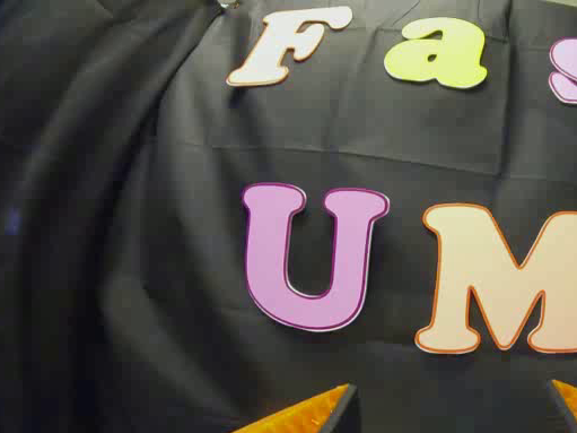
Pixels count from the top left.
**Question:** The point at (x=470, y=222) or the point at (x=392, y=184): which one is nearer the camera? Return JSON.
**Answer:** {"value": "point at (x=470, y=222)"}

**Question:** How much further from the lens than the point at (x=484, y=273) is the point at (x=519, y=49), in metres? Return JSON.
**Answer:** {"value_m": 0.12}

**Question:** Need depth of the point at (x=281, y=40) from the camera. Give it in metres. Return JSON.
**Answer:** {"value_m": 0.97}

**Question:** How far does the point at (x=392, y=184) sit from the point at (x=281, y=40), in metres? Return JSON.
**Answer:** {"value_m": 0.65}

